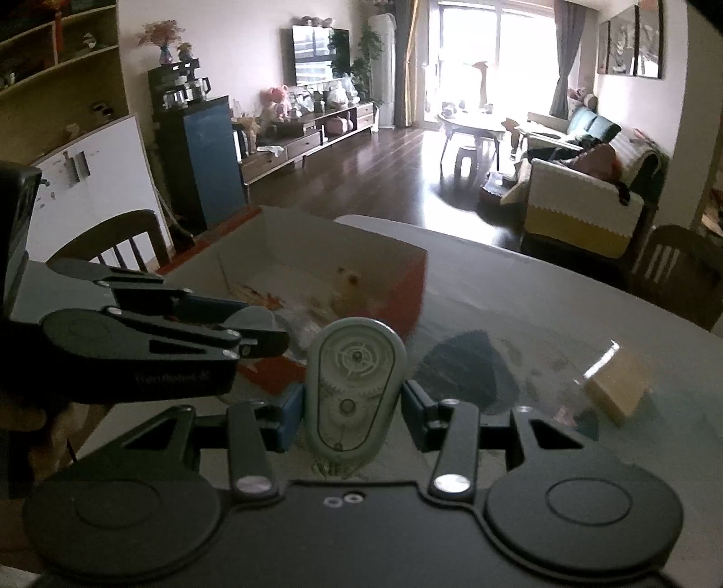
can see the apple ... no
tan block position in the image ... (617, 385)
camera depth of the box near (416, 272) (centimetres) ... 37.7
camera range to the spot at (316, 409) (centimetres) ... 13.1
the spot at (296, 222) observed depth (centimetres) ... 47.6
